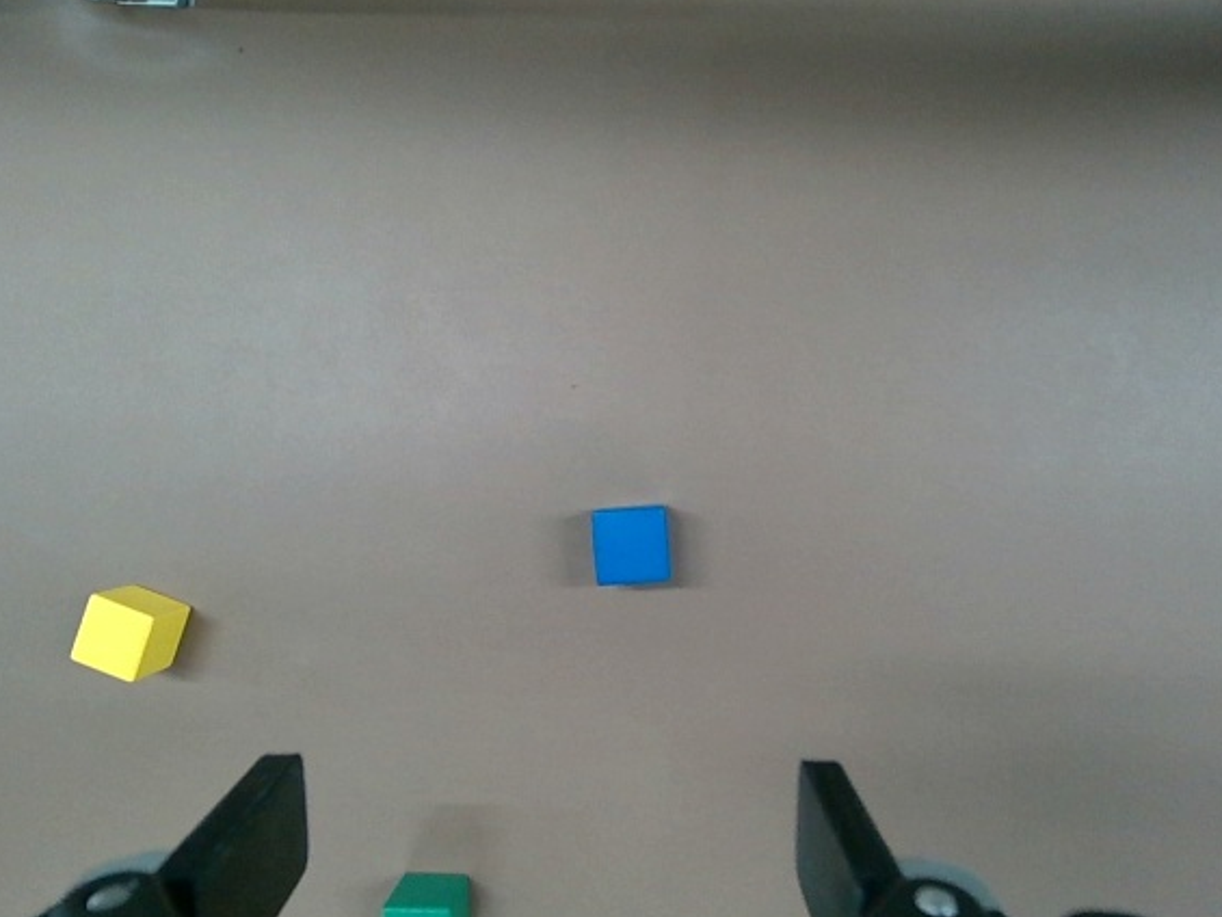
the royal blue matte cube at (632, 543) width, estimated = 5 centimeters
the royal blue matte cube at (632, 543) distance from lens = 56 centimeters
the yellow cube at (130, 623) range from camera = 58 centimeters
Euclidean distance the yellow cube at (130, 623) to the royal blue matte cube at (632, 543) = 36 centimeters
